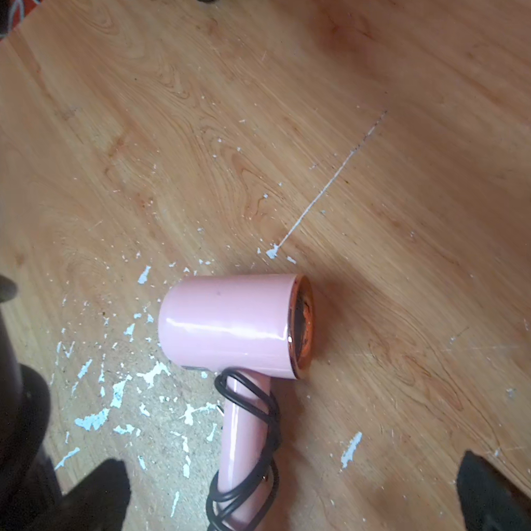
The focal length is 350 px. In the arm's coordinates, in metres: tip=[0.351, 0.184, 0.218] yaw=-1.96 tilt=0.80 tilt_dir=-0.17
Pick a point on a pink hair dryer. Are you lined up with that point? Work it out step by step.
Pink hair dryer: at (237, 325)
Spot straight below the gripper: (350, 426)
Offset right in the image ≈ -0.072 m
Offset up in the image ≈ 0.065 m
Image right, in the arm's axes = (cos(yaw), sin(yaw)) = (cos(-1.96), sin(-1.96)) = (-0.379, -0.925)
Image up, in the arm's axes = (-sin(yaw), cos(yaw)) = (0.925, -0.379)
Move = offset right × image right + offset up × image up = -0.072 × (-0.379, -0.925) + 0.065 × (0.925, -0.379) = (0.087, 0.042) m
Target = tip + move = (0.351, 0.184) + (0.087, 0.042) = (0.438, 0.226) m
Length of the move = √(0.087² + 0.042²) = 0.097 m
Lined up (within 0.02 m)? 0.097 ≥ 0.02, so no
